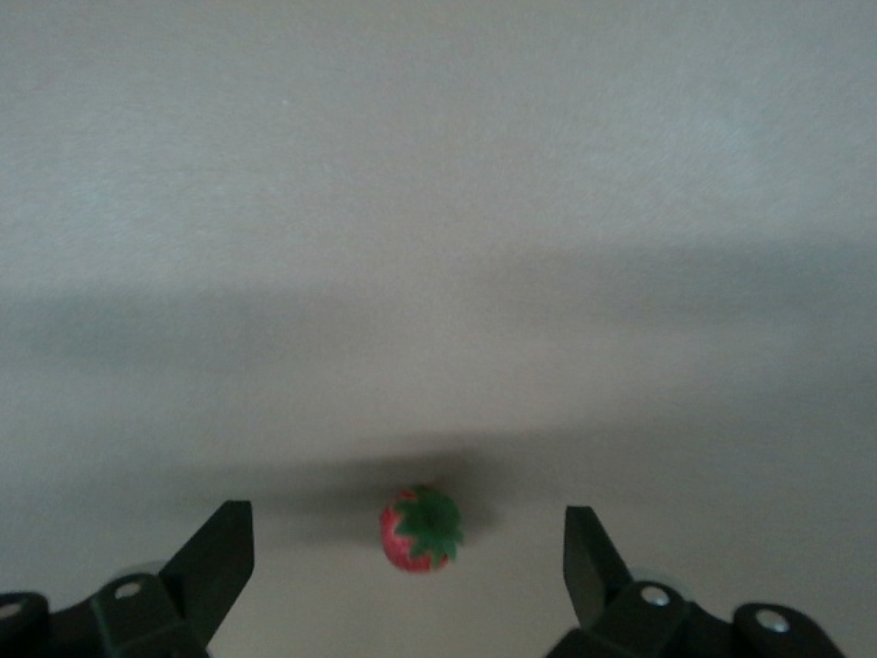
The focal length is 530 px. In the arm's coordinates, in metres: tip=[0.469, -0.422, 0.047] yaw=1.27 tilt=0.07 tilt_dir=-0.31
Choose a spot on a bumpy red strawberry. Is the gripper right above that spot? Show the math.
Bumpy red strawberry: at (421, 533)
Spot straight below the gripper: (417, 464)
Gap right in the image ≈ 0.001 m
Gap up in the image ≈ -0.017 m
Image right, in the arm's axes = (cos(yaw), sin(yaw)) = (cos(1.27), sin(1.27)) = (0.296, 0.955)
Image up, in the arm's axes = (-sin(yaw), cos(yaw)) = (-0.955, 0.296)
Move = gap right × image right + gap up × image up = 0.001 × (0.296, 0.955) + (-0.017) × (-0.955, 0.296) = (0.017, -0.004) m
Target = tip + move = (0.469, -0.422) + (0.017, -0.004) = (0.486, -0.426) m
Length of the move = √(0.017² + (-0.004)²) = 0.017 m
Lined up (within 0.02 m)? 0.017 < 0.02, so yes
